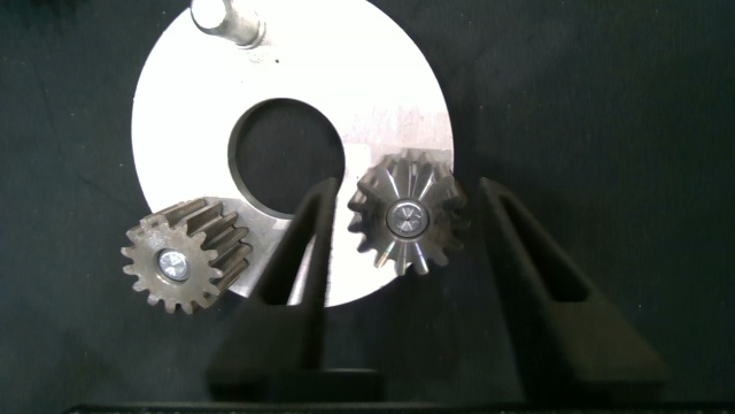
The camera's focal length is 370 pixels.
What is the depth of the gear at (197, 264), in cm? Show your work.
Real size ≈ 4.0 cm
Edges: (149, 216), (224, 291)
Size in pixels = √((224 − 149)² + (291 − 216)²) = 106 px
Depth = focal length × real size ÷ size in pixels = 370 × 4.0 ÷ 106 = 14.0 cm
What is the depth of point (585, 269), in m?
0.160
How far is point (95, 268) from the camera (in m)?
0.190
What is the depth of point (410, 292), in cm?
17.3
